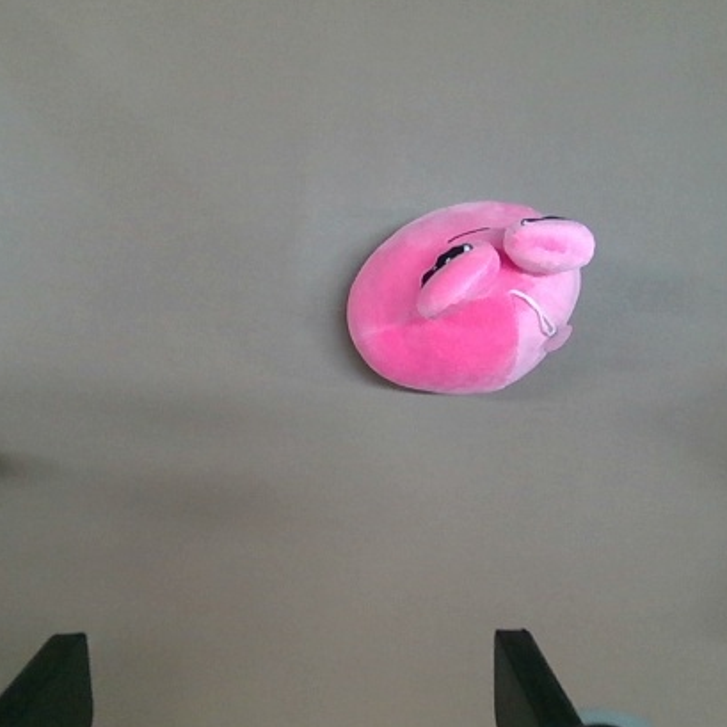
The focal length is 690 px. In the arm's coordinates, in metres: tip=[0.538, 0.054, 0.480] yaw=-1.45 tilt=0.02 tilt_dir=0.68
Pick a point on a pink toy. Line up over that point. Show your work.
Pink toy: pixel (466, 295)
Spot straight below the gripper: (328, 405)
Gap right in the image ≈ 0.095 m
Gap up in the image ≈ 0.093 m
Image right, in the arm's axes = (cos(yaw), sin(yaw)) = (cos(-1.45), sin(-1.45)) = (0.121, -0.993)
Image up, in the arm's axes = (-sin(yaw), cos(yaw)) = (0.993, 0.121)
Move = gap right · image right + gap up · image up = 0.095 · (0.121, -0.993) + 0.093 · (0.993, 0.121) = (0.104, -0.083) m
Goal = tip + move = (0.538, 0.054) + (0.104, -0.083) = (0.642, -0.029) m
Distance to move = √(0.104² + (-0.083)²) = 0.133 m
Lined up before the move (within 0.02 m)? 0.133 ≥ 0.02, so no
